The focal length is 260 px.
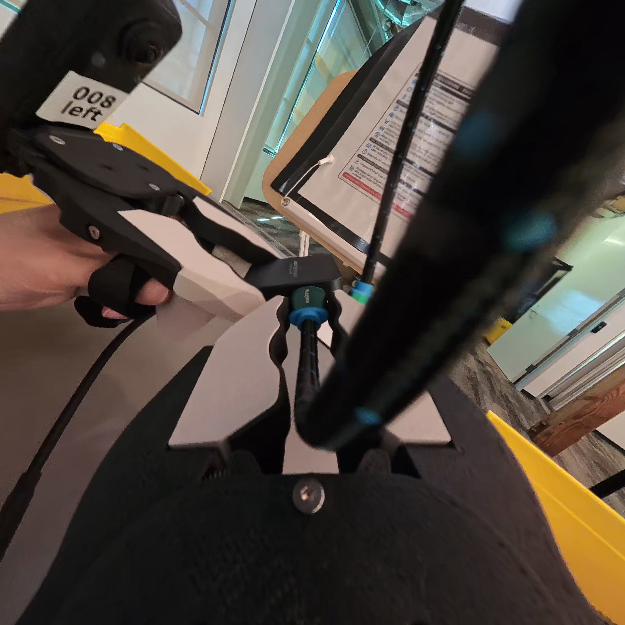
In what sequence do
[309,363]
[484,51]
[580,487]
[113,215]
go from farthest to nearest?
1. [484,51]
2. [580,487]
3. [113,215]
4. [309,363]

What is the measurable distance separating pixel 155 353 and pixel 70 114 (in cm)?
17.5

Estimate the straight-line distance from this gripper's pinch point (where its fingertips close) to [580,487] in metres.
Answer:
0.297

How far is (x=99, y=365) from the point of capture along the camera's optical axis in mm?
186

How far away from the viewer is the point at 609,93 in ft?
0.095

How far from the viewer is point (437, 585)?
4.0 centimetres

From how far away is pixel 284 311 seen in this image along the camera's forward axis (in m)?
0.124

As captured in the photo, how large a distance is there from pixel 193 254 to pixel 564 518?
0.373 m

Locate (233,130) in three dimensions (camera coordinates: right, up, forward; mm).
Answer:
(-890, 2062, 2969)

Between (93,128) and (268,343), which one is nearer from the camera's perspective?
(268,343)

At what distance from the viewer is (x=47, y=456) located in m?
0.148

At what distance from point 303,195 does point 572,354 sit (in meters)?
4.220

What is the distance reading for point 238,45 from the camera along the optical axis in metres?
2.691

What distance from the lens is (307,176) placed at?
1.247ft

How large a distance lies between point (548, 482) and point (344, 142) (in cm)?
45.1

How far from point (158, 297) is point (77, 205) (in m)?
0.050

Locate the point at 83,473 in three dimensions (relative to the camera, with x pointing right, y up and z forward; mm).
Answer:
(-132, -93, 151)

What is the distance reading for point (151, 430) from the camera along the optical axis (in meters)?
0.066

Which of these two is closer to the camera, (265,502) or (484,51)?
(265,502)

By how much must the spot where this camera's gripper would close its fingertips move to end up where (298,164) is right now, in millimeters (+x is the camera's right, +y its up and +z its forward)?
(-19, 211, 241)

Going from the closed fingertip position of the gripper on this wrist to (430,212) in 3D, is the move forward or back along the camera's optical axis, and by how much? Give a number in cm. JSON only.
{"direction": "back", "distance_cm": 9.0}

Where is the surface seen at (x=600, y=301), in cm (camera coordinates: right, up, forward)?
(338.7, 12.8, 308.5)

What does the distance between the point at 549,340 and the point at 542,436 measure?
1681mm

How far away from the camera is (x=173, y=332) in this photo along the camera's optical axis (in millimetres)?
152

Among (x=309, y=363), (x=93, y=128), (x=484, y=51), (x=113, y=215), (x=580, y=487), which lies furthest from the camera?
(x=484, y=51)

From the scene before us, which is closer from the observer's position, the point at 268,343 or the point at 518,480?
the point at 518,480

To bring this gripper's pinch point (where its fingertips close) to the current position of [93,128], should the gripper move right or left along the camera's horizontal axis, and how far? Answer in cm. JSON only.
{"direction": "left", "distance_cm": 12.7}
